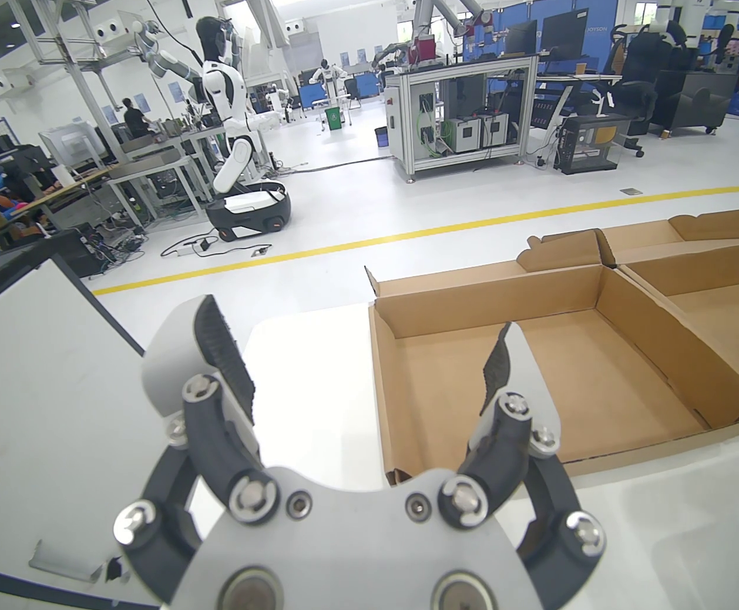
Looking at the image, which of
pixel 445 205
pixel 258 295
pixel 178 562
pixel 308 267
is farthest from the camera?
pixel 445 205

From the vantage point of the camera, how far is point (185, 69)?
239.8 centimetres

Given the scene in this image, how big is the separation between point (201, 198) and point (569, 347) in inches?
158.58

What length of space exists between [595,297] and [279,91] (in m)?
6.757

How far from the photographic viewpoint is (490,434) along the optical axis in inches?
3.14

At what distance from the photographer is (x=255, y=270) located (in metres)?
2.015

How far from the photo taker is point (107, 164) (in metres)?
3.093

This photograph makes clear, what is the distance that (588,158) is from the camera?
2.493 m

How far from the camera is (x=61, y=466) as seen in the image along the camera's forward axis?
0.314 m

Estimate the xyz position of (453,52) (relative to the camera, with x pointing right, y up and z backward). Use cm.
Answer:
(86.0, 256.9, -278.9)

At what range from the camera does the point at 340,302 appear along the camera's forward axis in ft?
5.300

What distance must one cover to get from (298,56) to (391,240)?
5.668 metres

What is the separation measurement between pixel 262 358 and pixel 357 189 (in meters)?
2.830

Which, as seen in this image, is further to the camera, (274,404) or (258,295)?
(258,295)

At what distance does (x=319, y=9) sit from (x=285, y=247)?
17.578 feet

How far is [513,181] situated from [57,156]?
456.0 centimetres

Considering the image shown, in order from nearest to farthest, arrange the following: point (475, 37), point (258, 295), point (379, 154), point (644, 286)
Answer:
point (644, 286) → point (258, 295) → point (475, 37) → point (379, 154)

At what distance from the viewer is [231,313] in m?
1.685

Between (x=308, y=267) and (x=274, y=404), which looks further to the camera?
(x=308, y=267)

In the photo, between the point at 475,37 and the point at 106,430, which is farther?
the point at 475,37

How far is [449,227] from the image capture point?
2.066 metres

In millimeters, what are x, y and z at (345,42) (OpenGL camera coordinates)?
(-444, 4831, -4989)

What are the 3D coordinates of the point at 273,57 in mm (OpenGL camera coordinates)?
(-1819, 4710, -5095)
